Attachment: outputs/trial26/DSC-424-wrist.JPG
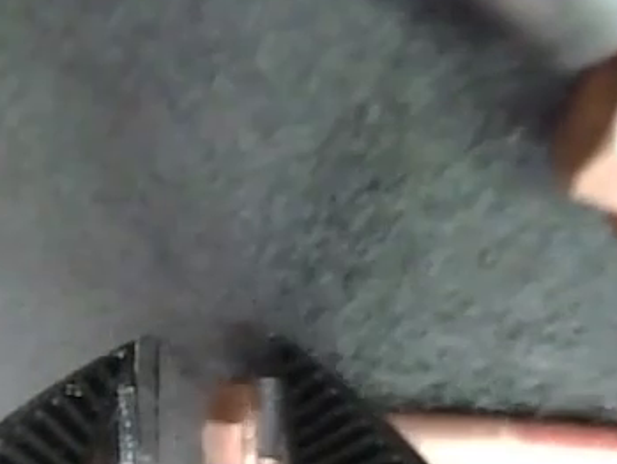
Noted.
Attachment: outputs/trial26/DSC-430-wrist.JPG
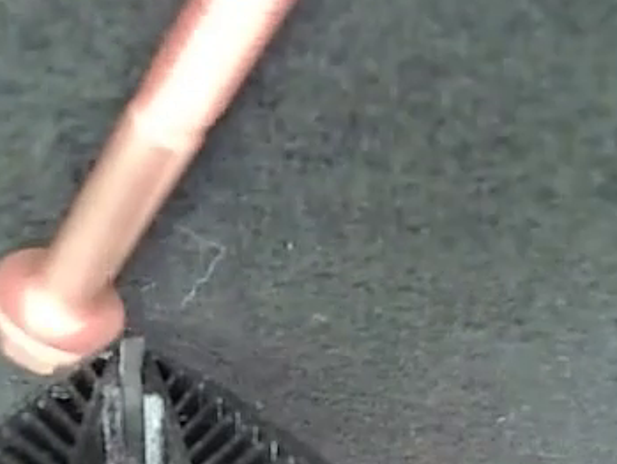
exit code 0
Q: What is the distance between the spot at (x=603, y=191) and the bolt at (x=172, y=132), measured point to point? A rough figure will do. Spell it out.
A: Six centimetres
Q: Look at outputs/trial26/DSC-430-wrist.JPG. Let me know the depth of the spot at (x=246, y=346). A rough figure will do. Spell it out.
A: Fourteen centimetres
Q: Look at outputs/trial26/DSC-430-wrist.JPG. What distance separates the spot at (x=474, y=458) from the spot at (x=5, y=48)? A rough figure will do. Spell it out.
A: Eleven centimetres
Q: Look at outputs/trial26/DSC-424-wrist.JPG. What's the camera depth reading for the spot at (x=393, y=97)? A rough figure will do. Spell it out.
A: Nine centimetres
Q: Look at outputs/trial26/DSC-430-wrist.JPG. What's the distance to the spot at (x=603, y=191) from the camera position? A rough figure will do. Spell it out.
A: Twelve centimetres
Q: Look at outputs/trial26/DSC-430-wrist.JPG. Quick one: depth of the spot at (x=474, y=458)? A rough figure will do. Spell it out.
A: Sixteen centimetres
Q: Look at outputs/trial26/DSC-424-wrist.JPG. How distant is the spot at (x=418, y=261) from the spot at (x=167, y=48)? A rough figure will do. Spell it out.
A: Four centimetres
